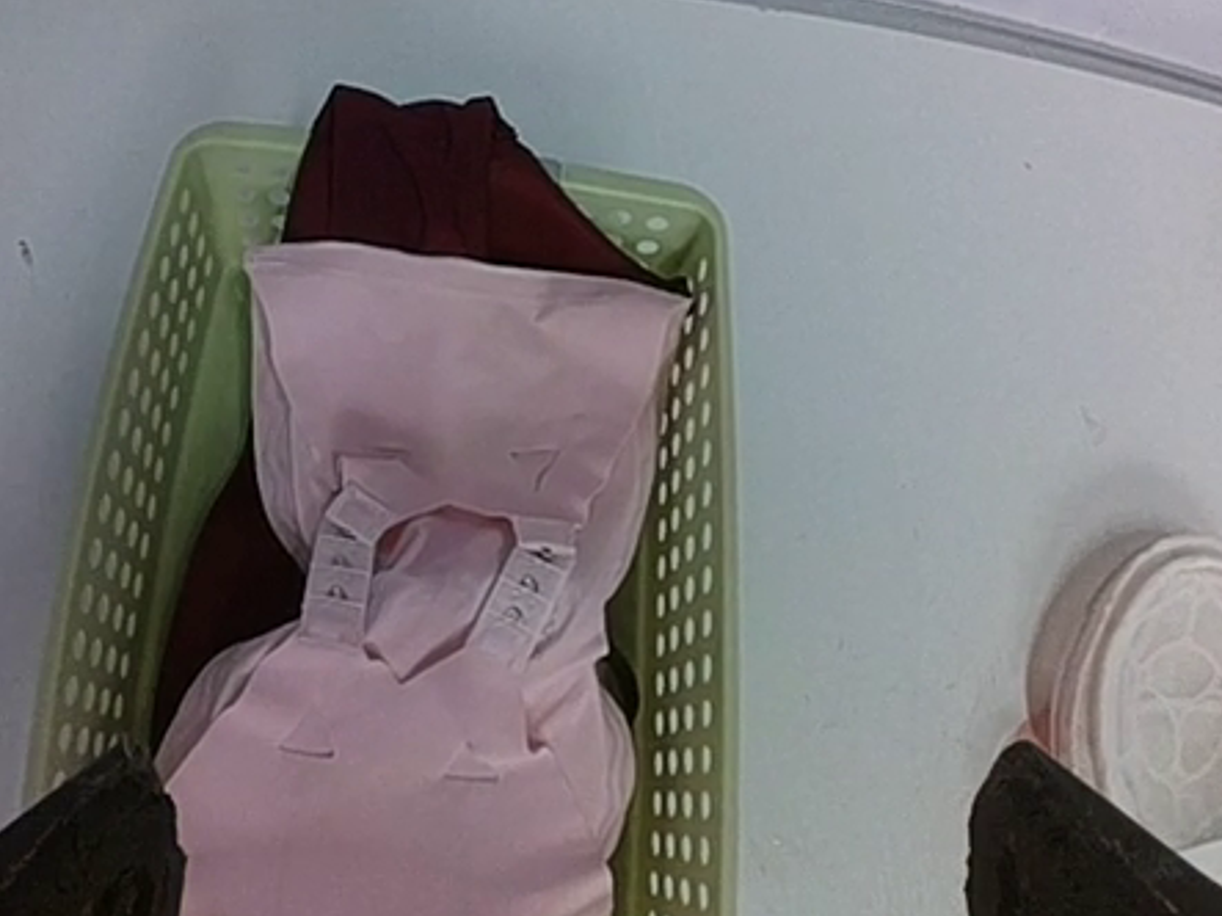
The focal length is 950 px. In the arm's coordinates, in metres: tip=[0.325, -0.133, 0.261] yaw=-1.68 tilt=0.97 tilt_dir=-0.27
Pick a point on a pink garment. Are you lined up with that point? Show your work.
Pink garment: pixel (445, 597)
Where the gripper would land if it went straight down: (434, 808)
Gap right in the image: about -0.001 m
Gap up in the image: about 0.063 m
Image right, in the arm's axes = (cos(yaw), sin(yaw)) = (cos(-1.68), sin(-1.68)) = (-0.109, -0.994)
Image up, in the arm's axes = (-sin(yaw), cos(yaw)) = (0.994, -0.109)
Move = gap right * image right + gap up * image up = -0.001 * (-0.109, -0.994) + 0.063 * (0.994, -0.109) = (0.063, -0.006) m
New position = tip + move = (0.325, -0.133) + (0.063, -0.006) = (0.388, -0.139) m
Length of the move = sqrt(0.063^2 + (-0.006)^2) = 0.063 m
Lined up (within 0.02 m)? 0.063 >= 0.02, so no
